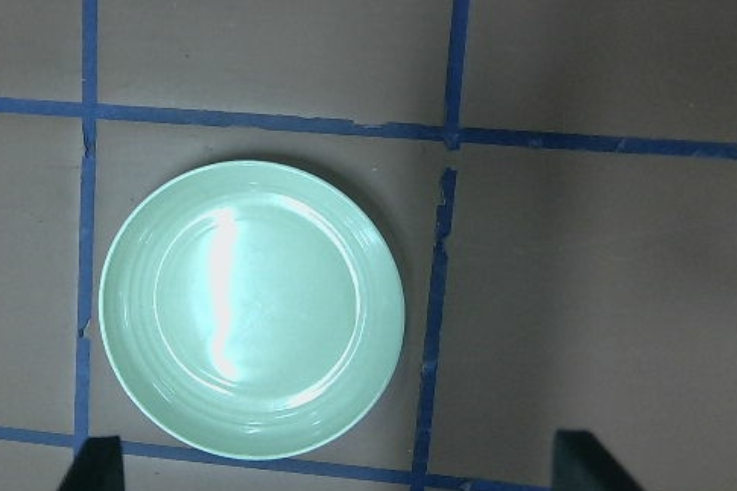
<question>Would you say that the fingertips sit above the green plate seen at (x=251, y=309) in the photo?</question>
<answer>No.</answer>
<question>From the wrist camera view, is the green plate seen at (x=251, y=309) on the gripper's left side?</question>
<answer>Yes.</answer>
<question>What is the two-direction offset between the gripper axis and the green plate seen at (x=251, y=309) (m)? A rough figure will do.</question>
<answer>Left 0.03 m and down 0.05 m.</answer>
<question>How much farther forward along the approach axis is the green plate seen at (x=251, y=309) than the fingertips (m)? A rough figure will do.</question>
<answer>0.32 m.</answer>
